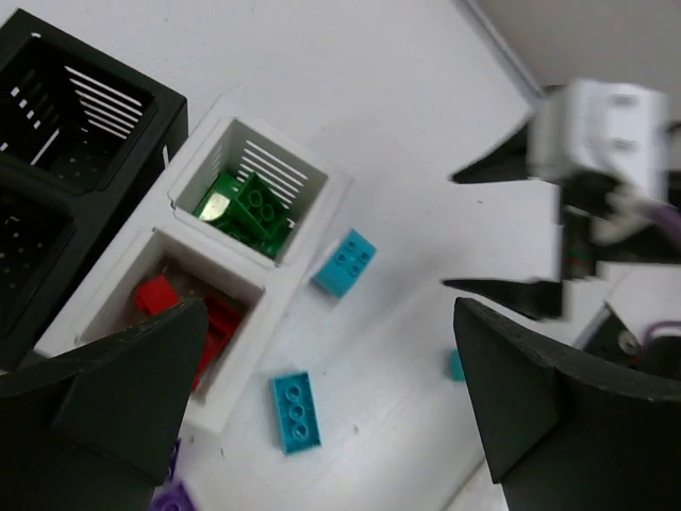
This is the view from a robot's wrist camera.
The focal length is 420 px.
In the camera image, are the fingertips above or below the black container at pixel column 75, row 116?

Below.

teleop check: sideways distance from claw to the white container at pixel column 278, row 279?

Left by 0.035 metres.

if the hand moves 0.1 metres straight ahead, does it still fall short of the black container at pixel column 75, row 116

Yes.

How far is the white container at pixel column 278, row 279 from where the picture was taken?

Roughly 0.262 metres.

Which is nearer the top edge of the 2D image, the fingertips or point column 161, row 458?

The fingertips.

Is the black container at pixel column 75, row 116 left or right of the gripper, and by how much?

Left by 0.202 metres.

